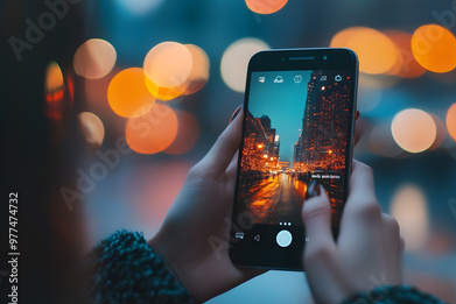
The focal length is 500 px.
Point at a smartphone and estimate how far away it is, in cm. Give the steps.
Pixel: (290, 149)
Endpoints: (262, 266), (316, 49)
Size in the image = sqrt((316 - 262)^2 + (266 - 49)^2) = 224 px
Actual size ≈ 14.2 cm
Depth = focal length * actual size / size in the image = 500 * 14.2 / 224 = 31.7 cm
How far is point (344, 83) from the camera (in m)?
0.322
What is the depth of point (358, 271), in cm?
22.5
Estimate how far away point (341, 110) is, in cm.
31.5
